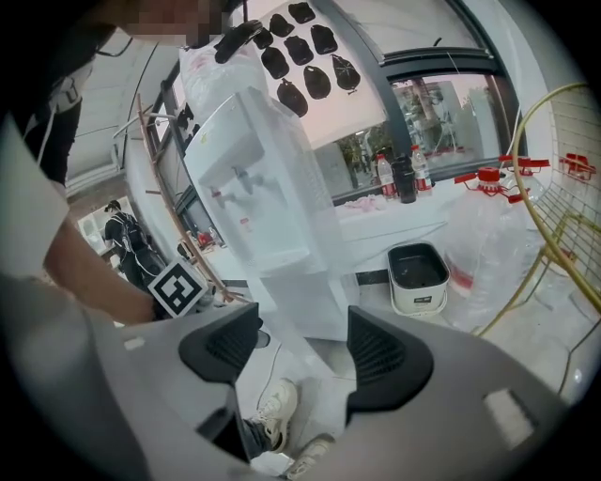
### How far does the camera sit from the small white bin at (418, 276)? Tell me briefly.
Maybe 0.447 m.

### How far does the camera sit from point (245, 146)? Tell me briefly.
Maybe 0.261 m.

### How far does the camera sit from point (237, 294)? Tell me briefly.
Maybe 1.133 m.

